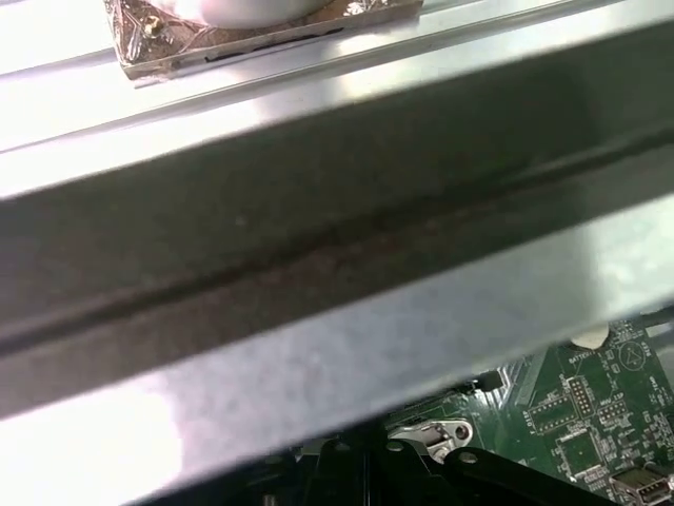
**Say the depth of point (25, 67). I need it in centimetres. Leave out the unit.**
20.8

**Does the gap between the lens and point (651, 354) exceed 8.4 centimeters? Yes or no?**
yes

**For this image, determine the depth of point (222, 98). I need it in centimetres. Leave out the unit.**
21.6

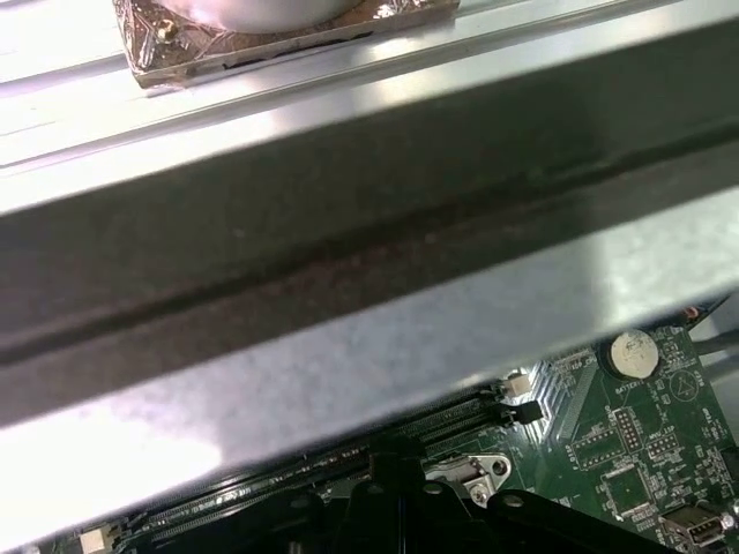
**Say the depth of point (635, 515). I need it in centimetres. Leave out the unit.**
17.6

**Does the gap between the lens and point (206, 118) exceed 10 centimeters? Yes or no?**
yes

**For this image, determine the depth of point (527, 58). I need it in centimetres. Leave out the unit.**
23.1

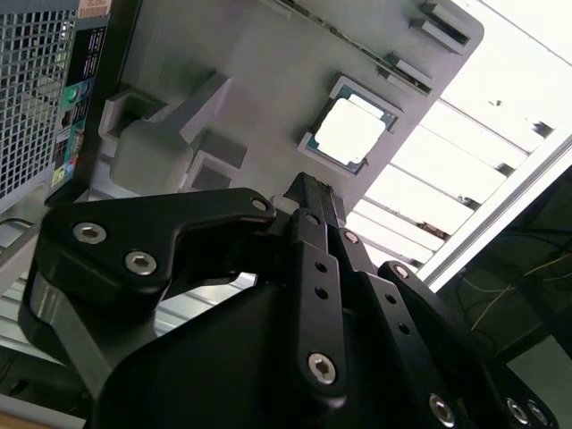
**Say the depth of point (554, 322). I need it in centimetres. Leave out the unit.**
123.4

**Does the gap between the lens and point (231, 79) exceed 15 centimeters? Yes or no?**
yes

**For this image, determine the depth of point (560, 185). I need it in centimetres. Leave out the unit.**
114.1

